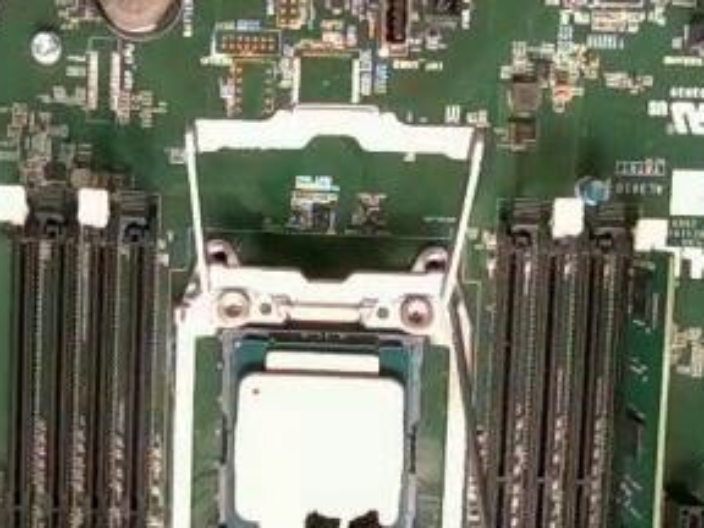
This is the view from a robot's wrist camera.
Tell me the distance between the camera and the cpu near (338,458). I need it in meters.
The camera is 0.250 metres from the cpu near (338,458).
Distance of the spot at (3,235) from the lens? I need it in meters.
Depth: 0.237 metres.
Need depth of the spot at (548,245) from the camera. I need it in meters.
Somewhere near 0.248 metres.
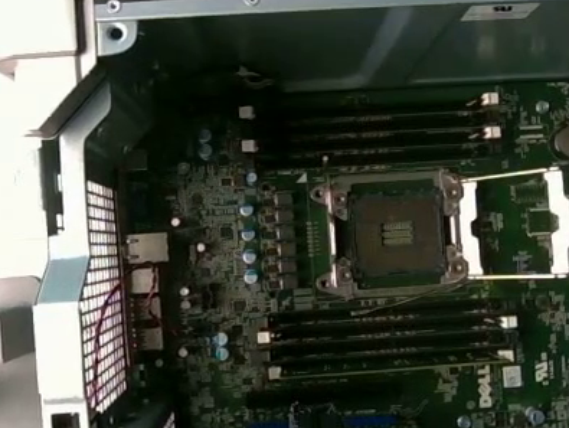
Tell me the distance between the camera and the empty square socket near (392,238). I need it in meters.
The camera is 0.355 metres from the empty square socket near (392,238).
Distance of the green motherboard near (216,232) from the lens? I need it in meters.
Depth: 0.355 metres.
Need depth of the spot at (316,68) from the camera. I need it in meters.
Somewhere near 0.324 metres.
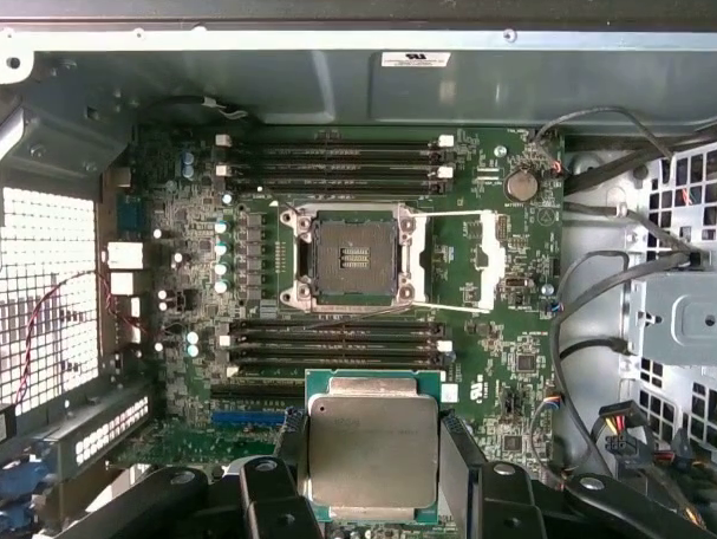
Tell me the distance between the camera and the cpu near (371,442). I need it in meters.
The camera is 0.153 metres from the cpu near (371,442).
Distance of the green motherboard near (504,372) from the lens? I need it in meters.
Depth: 0.332 metres.
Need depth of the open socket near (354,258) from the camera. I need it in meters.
Somewhere near 0.324 metres.
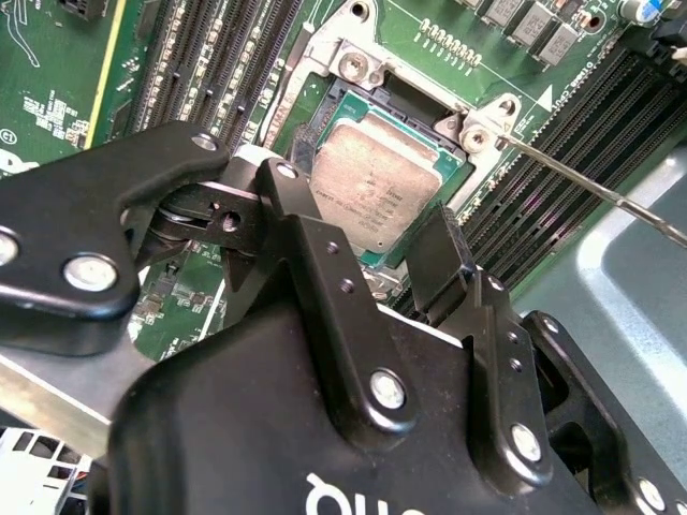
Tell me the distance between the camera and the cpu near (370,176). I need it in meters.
The camera is 0.144 metres from the cpu near (370,176).
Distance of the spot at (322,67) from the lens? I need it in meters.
Depth: 0.129 metres.
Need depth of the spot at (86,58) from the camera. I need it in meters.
Somewhere near 0.127 metres.
